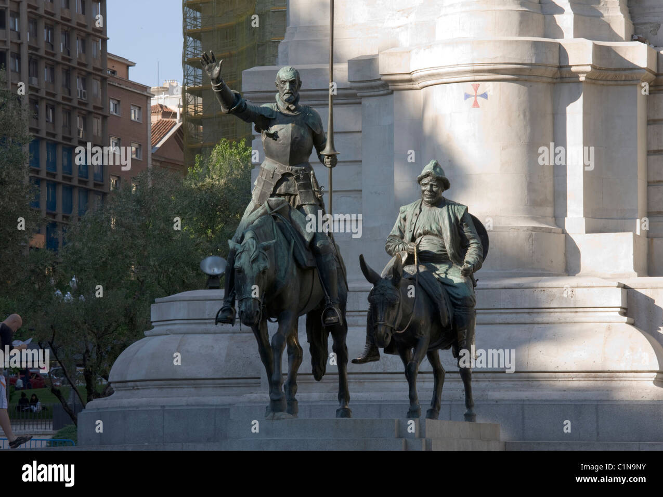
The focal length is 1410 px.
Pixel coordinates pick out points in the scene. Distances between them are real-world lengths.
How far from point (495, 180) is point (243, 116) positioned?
21.7ft

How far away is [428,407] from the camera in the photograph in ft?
68.9

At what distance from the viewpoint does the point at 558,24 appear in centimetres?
2462

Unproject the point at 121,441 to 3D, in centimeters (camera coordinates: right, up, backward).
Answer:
(-335, -309, -2254)

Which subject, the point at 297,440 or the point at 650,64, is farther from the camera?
the point at 650,64

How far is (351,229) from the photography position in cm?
2494

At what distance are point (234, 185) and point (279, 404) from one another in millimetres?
38128

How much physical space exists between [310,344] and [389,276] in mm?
1561

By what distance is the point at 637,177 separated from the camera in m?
24.2

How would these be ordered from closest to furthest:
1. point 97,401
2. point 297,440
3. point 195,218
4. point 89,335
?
point 297,440 < point 97,401 < point 89,335 < point 195,218

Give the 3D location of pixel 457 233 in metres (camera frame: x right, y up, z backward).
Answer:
(1.67, 0.20, -18.72)

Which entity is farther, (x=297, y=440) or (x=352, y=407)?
(x=352, y=407)

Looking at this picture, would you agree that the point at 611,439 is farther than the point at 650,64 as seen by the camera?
No

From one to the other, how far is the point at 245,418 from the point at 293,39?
11258 mm

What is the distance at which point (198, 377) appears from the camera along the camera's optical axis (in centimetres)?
2303

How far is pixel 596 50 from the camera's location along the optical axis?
78.7 ft

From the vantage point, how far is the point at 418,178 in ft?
61.4

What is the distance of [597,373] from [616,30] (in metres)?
7.07

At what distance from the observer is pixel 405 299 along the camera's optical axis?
682 inches

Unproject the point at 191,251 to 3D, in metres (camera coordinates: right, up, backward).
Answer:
(-4.69, -0.11, -47.20)

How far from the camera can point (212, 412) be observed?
73.3 ft

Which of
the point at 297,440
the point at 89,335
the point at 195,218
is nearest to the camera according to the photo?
the point at 297,440

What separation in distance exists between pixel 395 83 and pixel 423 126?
94cm
